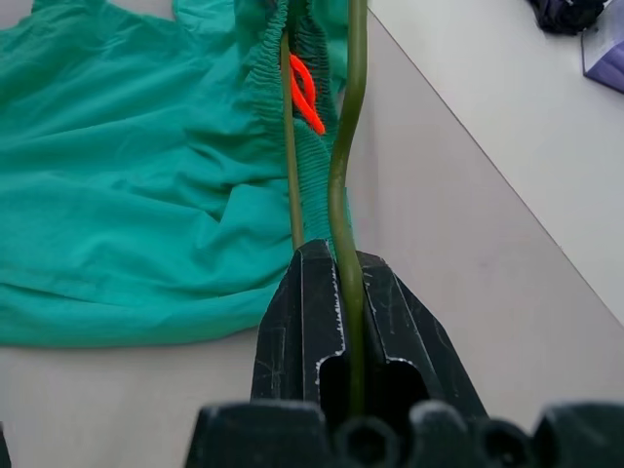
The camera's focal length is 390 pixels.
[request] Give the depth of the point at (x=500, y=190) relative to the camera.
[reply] Approximately 343 mm.
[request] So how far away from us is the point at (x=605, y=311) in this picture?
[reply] Approximately 309 mm.
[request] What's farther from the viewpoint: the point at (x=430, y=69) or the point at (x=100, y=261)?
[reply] The point at (x=430, y=69).
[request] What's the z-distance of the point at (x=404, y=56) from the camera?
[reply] Approximately 397 mm.
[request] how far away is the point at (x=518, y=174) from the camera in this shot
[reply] Approximately 357 mm.
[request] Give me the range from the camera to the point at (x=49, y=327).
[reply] Approximately 207 mm.
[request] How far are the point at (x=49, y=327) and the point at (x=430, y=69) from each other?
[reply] Approximately 393 mm.
